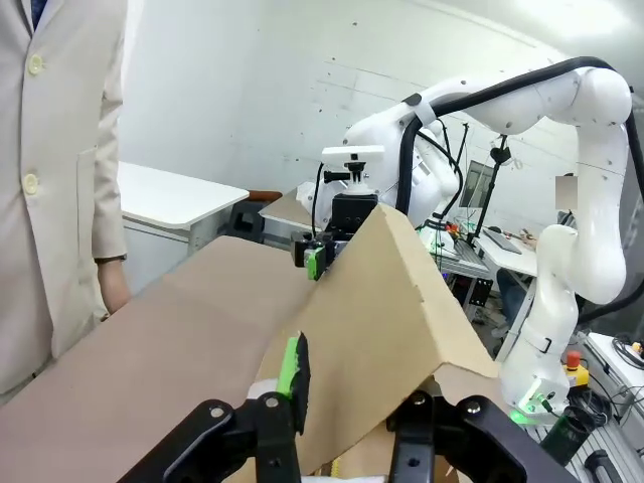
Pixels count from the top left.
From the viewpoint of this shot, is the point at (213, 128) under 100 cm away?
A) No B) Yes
A
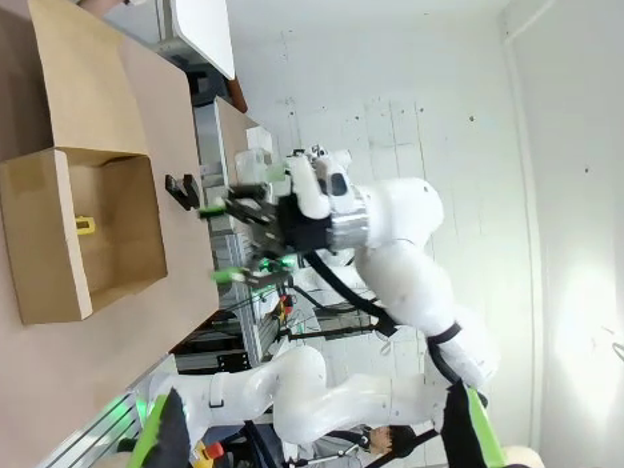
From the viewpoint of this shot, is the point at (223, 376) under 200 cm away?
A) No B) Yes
B
